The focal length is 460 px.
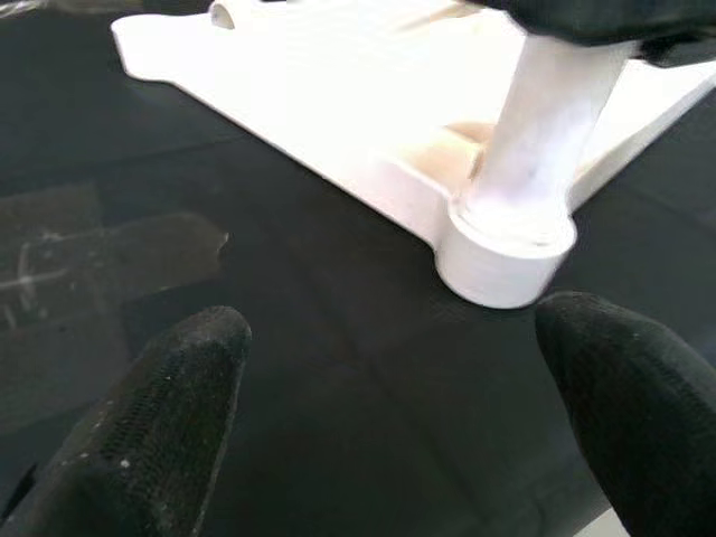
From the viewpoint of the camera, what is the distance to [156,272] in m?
0.227

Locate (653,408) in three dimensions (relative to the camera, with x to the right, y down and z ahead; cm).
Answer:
(4.3, 2.1, 6.8)

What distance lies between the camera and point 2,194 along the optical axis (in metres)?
0.259

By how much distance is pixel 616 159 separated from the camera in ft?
1.024

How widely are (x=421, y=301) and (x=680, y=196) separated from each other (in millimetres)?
231

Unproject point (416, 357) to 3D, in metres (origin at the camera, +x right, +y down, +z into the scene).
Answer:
(0.024, 0.039, 0.203)

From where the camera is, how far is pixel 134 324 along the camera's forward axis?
0.204 meters

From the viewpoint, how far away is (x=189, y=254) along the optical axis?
0.238 m

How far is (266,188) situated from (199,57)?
124 mm

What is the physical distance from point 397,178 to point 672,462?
19.5 cm

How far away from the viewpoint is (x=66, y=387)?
18.0 centimetres

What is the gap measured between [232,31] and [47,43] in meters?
0.183

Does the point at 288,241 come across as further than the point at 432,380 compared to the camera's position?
Yes

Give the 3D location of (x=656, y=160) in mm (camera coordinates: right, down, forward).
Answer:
(232, -85, 361)

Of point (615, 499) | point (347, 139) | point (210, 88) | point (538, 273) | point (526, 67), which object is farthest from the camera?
point (210, 88)

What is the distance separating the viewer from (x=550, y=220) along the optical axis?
20.0 centimetres

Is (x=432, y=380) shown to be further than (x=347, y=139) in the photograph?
No

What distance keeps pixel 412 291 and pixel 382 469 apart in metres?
0.091

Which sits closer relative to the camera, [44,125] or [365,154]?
[365,154]

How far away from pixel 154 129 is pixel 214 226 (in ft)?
0.391

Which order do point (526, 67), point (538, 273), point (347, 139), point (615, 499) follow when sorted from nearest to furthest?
point (615, 499), point (526, 67), point (538, 273), point (347, 139)

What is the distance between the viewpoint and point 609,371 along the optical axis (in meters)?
0.077

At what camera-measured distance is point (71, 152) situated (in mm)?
293
